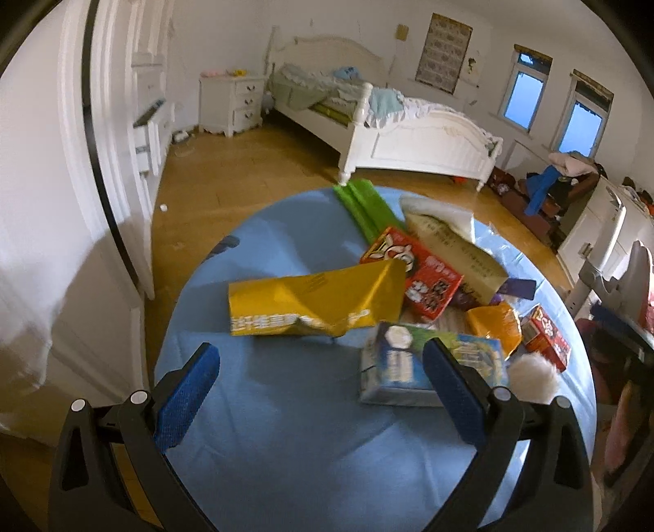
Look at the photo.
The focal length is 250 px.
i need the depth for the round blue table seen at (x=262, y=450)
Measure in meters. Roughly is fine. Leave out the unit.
0.12

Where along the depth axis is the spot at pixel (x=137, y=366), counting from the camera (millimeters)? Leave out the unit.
482

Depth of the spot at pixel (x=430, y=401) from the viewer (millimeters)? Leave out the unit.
146

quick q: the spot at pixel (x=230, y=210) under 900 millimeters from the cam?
no

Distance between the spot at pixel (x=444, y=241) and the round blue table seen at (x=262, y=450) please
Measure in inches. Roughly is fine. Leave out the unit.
9

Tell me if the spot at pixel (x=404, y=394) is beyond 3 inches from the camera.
yes

